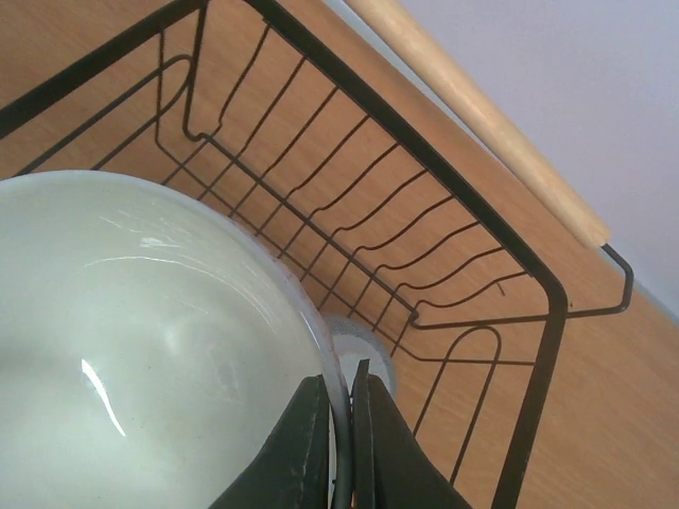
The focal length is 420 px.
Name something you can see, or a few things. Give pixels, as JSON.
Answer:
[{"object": "pale grey bowl", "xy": [375, 360]}]

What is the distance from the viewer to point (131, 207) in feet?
0.346

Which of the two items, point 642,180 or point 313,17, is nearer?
point 313,17

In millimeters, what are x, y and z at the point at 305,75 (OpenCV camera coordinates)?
(-32, -181, 429)

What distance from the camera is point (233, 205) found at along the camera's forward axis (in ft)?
1.184

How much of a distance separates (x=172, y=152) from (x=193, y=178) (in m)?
0.029

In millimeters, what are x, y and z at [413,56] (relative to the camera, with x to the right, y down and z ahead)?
(40, -103, 218)

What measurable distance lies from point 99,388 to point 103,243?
0.162 ft

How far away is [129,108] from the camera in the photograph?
33.8 cm

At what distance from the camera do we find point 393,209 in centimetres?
43.8

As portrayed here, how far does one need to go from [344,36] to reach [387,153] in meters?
0.147

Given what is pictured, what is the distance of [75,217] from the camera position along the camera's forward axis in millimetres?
108

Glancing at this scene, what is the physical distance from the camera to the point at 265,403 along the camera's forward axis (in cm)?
13.0

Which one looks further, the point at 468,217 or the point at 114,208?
the point at 468,217

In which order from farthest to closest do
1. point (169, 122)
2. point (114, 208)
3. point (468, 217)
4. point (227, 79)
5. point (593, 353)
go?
point (593, 353) → point (468, 217) → point (227, 79) → point (169, 122) → point (114, 208)

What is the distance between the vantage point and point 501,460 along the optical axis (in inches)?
16.65

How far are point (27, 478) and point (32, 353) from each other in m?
0.036

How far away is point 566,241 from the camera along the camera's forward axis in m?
0.565
